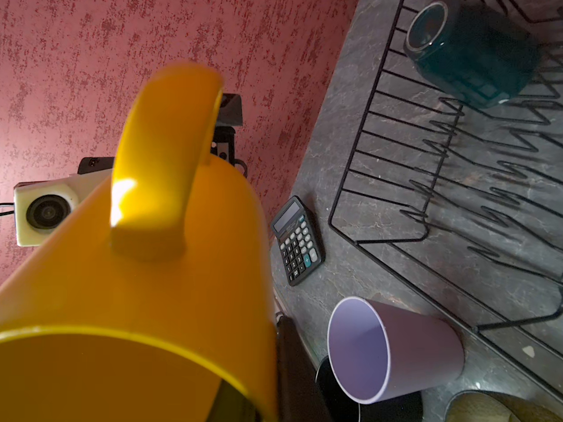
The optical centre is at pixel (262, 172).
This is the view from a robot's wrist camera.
Write the position of the teal cup relative to the camera as x, y, z, in m, using the axes x right, y up, z backward.
(0.206, 0.098, -0.286)
